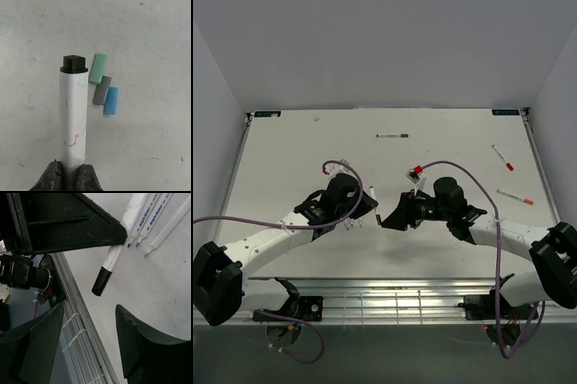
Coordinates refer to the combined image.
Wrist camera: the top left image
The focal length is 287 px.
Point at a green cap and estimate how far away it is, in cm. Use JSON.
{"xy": [98, 68], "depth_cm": 29.6}
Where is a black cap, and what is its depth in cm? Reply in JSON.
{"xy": [74, 63], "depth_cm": 11.6}
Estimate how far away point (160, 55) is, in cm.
36.5
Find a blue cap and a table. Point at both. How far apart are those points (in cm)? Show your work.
Blue cap: at (111, 100), depth ≈ 31.4 cm
Table: at (1, 19), depth ≈ 23.2 cm
Difference across the image ≈ 11.2 cm
Depth difference = 31.4 - 23.2 = 8.2 cm
Straight-line distance = √(difference across the image² + depth difference²) = √(11.2² + 8.2²) = 13.9 cm
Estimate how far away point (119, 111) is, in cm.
33.8
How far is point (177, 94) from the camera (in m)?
0.404
